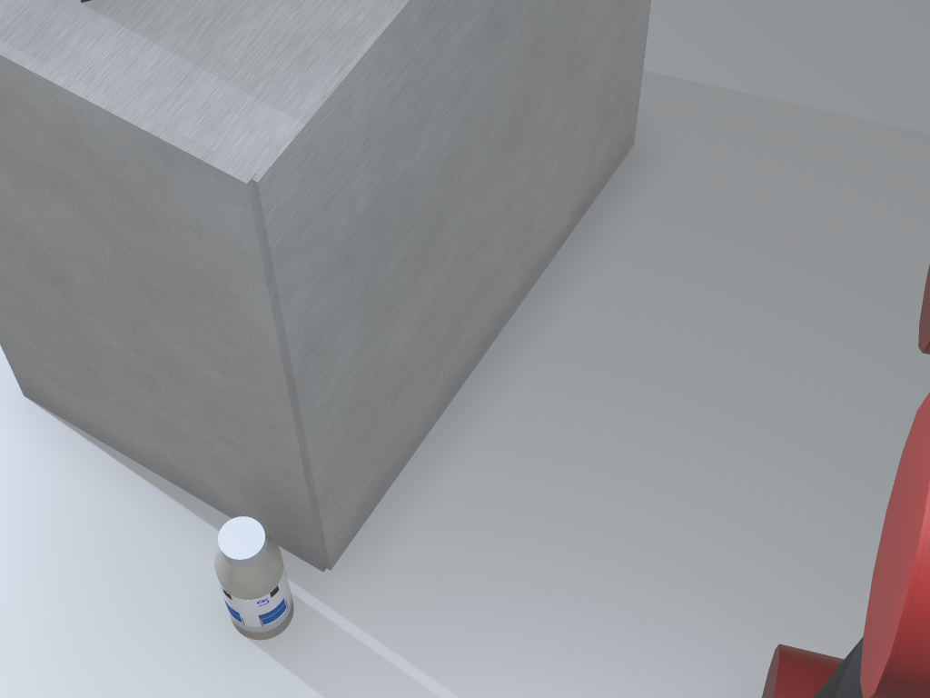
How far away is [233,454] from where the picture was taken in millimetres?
1154

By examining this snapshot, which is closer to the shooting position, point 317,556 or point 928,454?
point 928,454

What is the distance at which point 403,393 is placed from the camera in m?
1.199

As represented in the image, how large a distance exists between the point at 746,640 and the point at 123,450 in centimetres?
46.3

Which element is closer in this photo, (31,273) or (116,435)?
(31,273)

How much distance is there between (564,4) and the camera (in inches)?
43.88

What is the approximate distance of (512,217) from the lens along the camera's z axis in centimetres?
123.0

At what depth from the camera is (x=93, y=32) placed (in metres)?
0.891

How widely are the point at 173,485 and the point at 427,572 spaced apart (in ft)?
0.642

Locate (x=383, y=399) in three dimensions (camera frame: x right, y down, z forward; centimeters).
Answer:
(-5.4, 3.3, 116.6)

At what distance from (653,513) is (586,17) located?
352mm

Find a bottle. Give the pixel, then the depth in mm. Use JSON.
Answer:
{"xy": [252, 579], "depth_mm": 1137}

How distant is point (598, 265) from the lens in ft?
4.490

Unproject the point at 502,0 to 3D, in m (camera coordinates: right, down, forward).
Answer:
(0.022, -0.200, 1.016)

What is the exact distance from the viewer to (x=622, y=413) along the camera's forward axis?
130.3cm

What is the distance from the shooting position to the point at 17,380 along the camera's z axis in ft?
4.243

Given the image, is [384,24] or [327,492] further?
[327,492]

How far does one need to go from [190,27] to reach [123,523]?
1.570 feet
